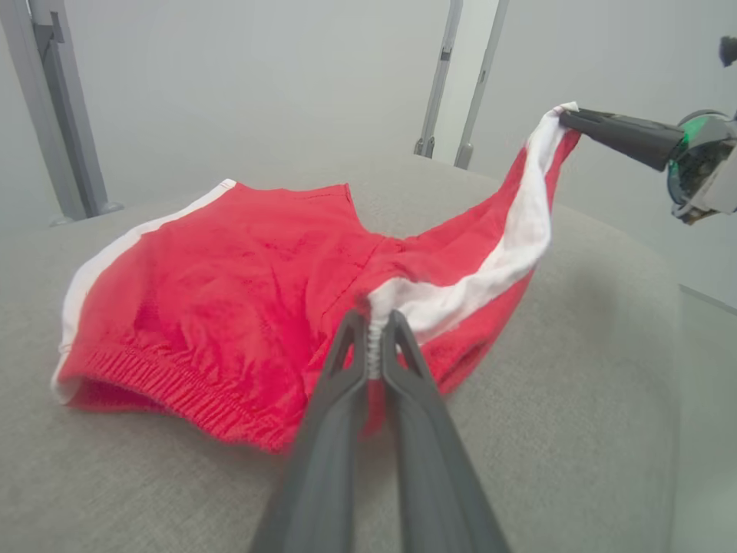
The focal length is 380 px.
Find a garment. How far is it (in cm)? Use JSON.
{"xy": [209, 300], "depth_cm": 19.6}
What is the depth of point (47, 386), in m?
0.18
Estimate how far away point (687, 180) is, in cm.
23.8
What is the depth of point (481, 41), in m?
1.07
